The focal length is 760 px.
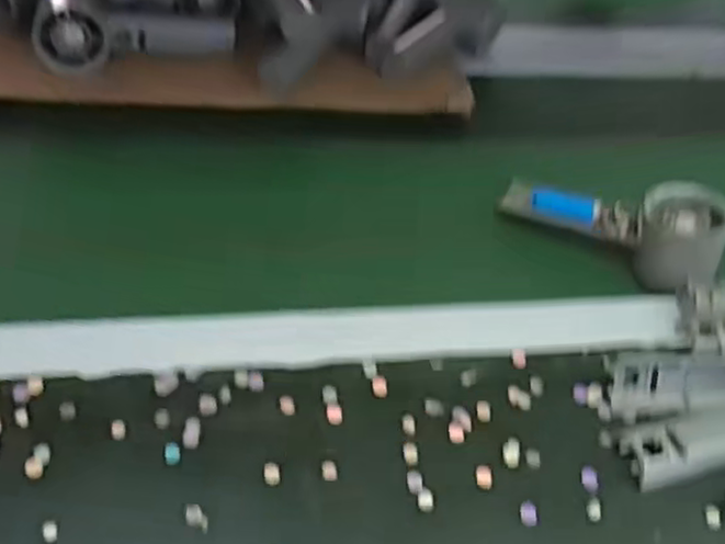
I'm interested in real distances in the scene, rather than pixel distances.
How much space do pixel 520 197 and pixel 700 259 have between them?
134mm

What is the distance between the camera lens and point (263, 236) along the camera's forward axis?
829mm

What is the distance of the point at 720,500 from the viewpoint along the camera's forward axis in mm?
411

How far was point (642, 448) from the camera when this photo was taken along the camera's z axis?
42.0cm

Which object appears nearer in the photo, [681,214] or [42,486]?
[42,486]

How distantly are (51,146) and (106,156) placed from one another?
2.09 inches

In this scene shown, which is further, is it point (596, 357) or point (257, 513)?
point (596, 357)

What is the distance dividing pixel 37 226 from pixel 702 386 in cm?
57.1

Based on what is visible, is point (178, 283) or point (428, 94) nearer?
point (428, 94)

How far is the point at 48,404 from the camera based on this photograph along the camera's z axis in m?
0.41

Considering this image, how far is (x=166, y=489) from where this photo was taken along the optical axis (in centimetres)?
38.4

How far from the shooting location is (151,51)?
0.65 metres

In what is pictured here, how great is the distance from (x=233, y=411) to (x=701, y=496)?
0.26 meters

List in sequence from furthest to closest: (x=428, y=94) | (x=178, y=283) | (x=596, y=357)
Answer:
(x=178, y=283) → (x=428, y=94) → (x=596, y=357)

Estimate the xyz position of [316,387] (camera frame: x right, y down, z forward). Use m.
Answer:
(-0.026, 0.066, 0.438)

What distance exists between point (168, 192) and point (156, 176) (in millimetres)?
21

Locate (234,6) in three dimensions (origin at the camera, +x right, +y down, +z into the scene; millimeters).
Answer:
(-121, -251, 720)

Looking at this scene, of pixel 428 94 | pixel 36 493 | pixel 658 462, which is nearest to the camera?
pixel 36 493

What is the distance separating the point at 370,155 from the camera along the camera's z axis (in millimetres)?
860

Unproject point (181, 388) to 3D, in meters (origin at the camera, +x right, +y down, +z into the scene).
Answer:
(-0.101, 0.065, 0.428)

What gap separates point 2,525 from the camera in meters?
0.36

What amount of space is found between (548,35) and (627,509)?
1.44 m

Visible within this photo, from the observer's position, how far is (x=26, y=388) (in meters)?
0.42
